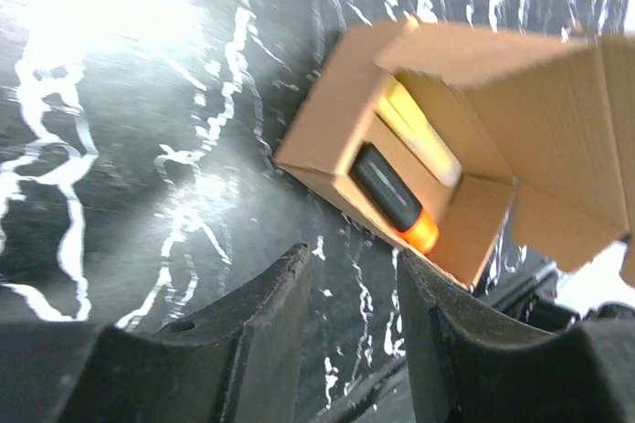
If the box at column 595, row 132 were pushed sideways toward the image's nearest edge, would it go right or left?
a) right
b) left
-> a)
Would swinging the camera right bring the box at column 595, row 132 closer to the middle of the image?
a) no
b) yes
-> b)
